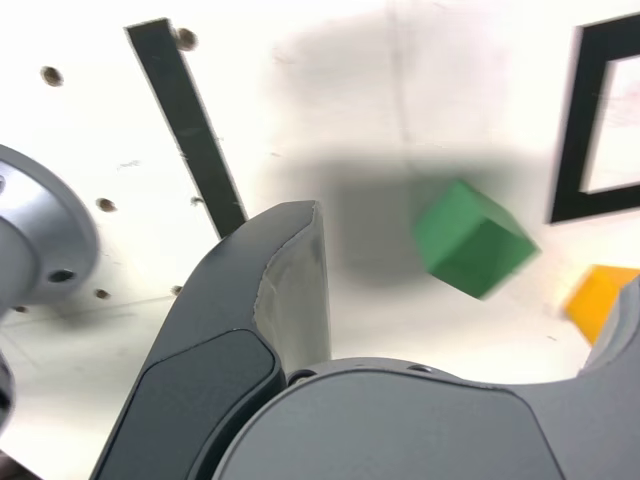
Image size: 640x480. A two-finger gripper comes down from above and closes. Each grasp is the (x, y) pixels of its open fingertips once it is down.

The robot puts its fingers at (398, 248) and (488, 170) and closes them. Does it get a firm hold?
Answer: Yes

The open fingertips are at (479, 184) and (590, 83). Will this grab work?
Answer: No

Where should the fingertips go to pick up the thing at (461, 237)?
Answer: [[404, 203], [534, 225]]

